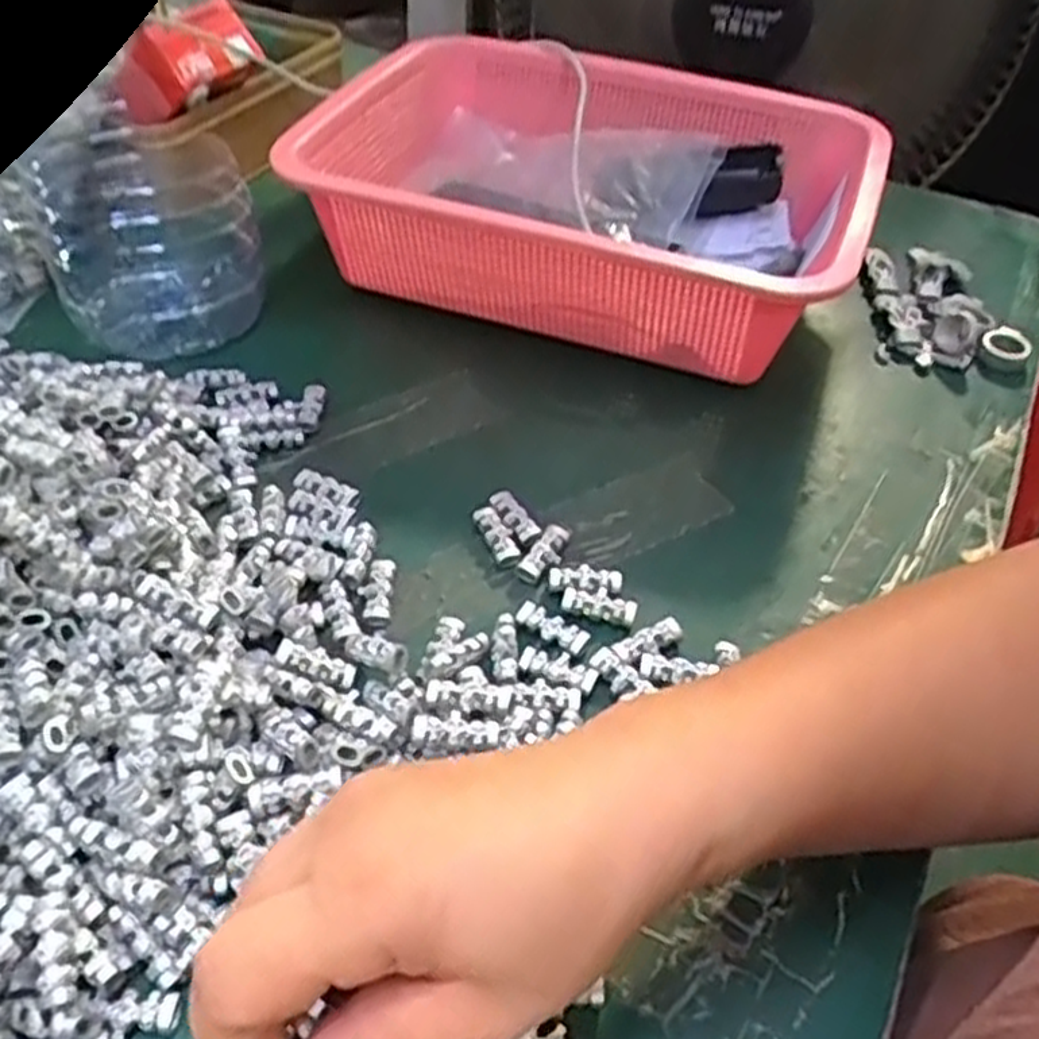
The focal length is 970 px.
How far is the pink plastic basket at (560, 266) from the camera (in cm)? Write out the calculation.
Edges: (287, 129), (857, 274)
Real size ≈ 33.8 cm
Size in pixels = √((857 - 287)² + (274 - 129)²) = 588 px
Distance from the camera = focal length × real size / size in pixels = 970 × 33.8 / 588 = 55.8 cm
